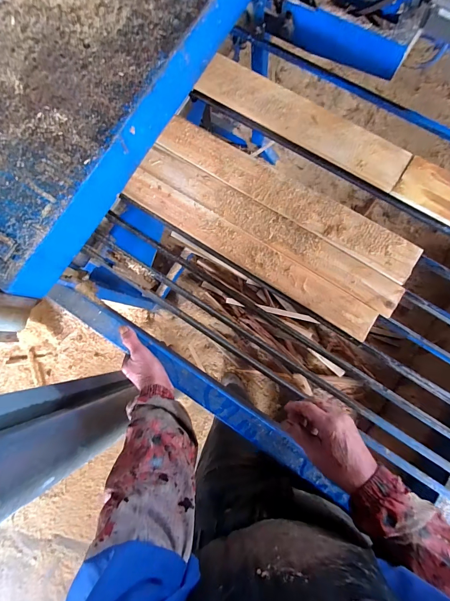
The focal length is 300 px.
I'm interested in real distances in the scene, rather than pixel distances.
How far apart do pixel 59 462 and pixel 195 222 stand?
447mm

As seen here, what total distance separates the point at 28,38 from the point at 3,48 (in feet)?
0.138

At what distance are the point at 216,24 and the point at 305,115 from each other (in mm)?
197

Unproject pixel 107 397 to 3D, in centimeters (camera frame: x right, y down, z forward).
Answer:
(-27.8, 22.9, 71.8)

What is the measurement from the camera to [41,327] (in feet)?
4.729

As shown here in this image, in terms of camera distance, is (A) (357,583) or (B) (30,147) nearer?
(A) (357,583)

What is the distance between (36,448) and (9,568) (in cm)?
158.1

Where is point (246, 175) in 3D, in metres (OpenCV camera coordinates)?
(0.036, -0.215, 0.522)

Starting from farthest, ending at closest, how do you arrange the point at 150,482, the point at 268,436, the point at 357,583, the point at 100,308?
the point at 100,308
the point at 268,436
the point at 150,482
the point at 357,583

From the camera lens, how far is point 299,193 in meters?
0.508

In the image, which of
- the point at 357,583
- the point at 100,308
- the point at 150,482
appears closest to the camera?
the point at 357,583

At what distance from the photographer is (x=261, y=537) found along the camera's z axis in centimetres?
33.7

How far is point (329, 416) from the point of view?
39.4cm

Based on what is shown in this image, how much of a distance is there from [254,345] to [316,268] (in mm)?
849

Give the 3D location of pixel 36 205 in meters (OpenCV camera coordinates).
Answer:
(-0.264, -0.133, 0.425)

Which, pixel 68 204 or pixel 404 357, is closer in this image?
pixel 68 204

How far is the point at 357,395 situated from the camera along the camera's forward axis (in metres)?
1.299

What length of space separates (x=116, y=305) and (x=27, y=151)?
92.6 centimetres

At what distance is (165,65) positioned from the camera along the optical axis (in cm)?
43.7

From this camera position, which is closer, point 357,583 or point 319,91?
point 357,583

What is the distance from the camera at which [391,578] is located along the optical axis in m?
0.269

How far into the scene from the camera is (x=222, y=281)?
1.331 meters

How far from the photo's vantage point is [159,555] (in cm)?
28.9
